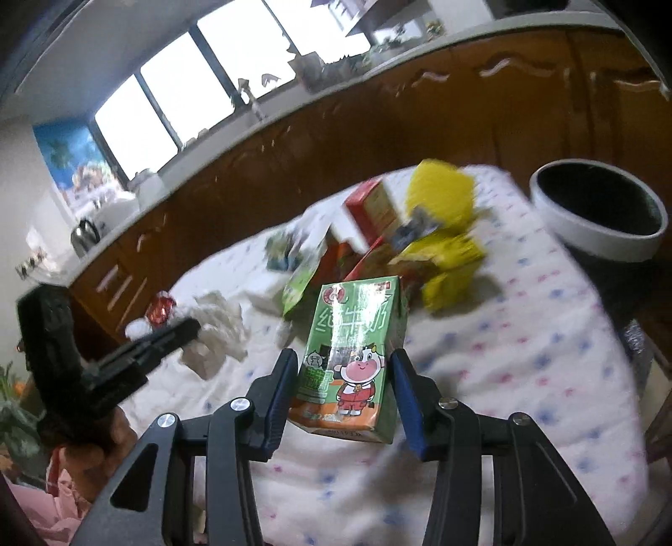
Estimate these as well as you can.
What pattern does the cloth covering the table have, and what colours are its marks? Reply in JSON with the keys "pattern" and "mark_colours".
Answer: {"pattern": "spots", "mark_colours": ["blue", "pink"]}
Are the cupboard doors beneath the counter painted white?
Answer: No, they're brown.
How far is the milk carton @ (x=355, y=361) from me, looking through this camera? Answer in a sentence.
Answer: Relative to the camera, the milk carton @ (x=355, y=361) sits at a depth of 111 mm.
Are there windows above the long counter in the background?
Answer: Yes, there are.
